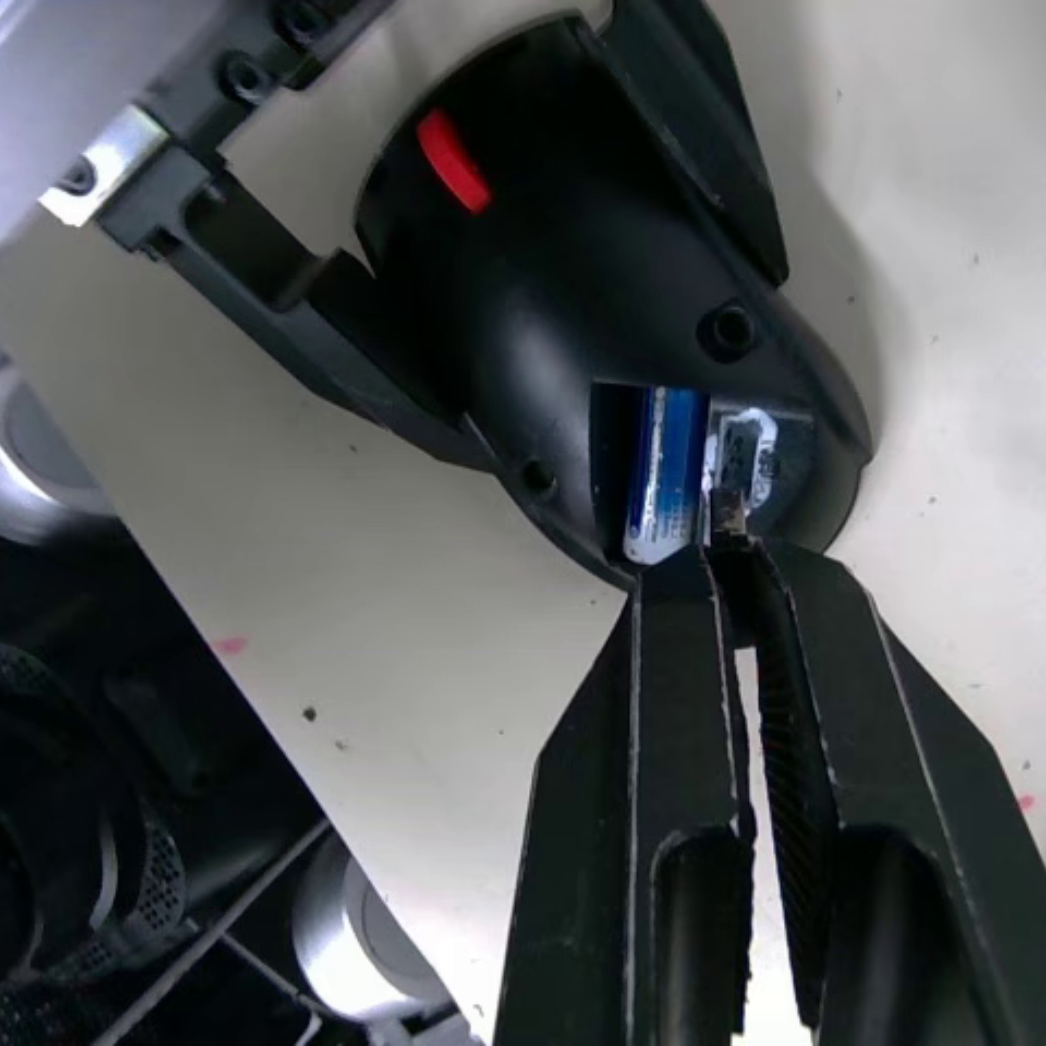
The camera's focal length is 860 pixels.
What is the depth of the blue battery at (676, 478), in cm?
15.0
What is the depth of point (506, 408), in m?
0.15
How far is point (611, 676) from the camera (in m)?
0.07
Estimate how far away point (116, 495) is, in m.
0.20
